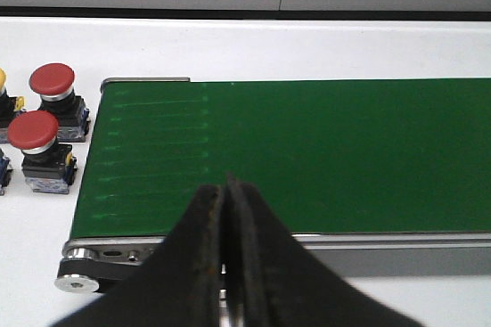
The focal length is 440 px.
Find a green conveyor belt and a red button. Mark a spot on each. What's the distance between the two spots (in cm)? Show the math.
Green conveyor belt: at (355, 156), depth ≈ 33.8 cm
Red button: at (53, 78), depth ≈ 38.2 cm
Offset in the image plane ≈ 25.8 cm
Depth offset = 38.2 - 33.8 = 4.4 cm
Total distance = sqrt(offset in the image plane^2 + depth offset^2) = sqrt(25.8^2 + 4.4^2) = 26.2 cm
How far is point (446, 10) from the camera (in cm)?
56.9
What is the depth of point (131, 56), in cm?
51.7
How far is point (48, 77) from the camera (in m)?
0.384
